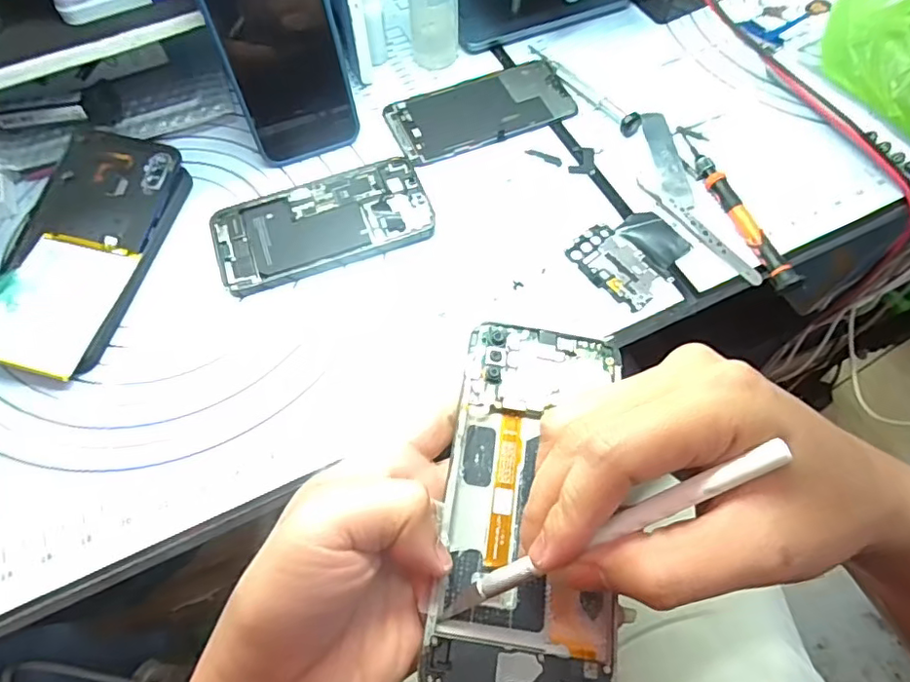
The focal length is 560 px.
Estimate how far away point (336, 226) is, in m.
0.377
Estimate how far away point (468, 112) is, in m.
0.431
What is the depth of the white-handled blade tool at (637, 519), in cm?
19.4
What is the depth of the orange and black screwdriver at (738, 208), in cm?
38.6
